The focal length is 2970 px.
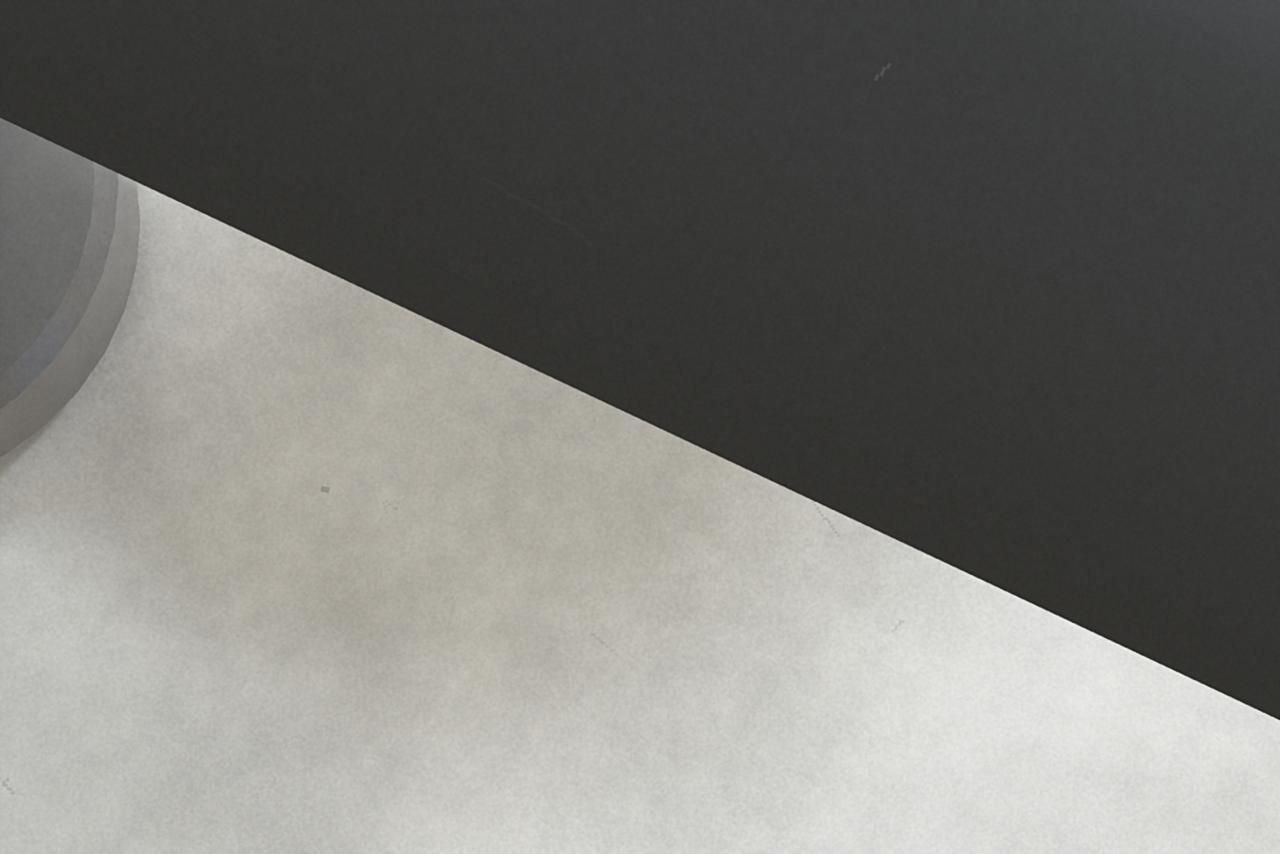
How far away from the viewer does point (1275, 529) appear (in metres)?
0.238

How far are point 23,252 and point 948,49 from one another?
1.248 ft

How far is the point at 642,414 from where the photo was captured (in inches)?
9.94

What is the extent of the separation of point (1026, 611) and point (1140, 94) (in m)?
0.378

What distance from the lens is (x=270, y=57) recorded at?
0.759 ft

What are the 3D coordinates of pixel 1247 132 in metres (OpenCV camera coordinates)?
(0.048, -0.023, 0.232)

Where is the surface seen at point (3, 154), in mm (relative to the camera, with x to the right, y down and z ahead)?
(-126, -54, 585)

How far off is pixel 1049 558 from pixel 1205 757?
361 millimetres

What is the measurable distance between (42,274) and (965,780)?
0.209 metres

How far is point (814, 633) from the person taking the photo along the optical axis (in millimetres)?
601

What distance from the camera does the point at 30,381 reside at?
1.901 feet

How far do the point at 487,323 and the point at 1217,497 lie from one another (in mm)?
62

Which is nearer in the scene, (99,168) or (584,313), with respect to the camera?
(584,313)

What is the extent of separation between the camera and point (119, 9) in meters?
0.232

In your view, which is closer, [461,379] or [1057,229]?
[1057,229]

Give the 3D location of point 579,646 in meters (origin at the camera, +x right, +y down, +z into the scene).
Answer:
(-0.012, 0.044, 0.600)

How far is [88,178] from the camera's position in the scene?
1.918ft

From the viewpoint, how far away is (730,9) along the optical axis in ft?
0.746

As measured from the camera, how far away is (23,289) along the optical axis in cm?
58.0

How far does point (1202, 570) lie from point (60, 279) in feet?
1.232

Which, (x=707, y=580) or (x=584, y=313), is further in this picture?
(x=707, y=580)
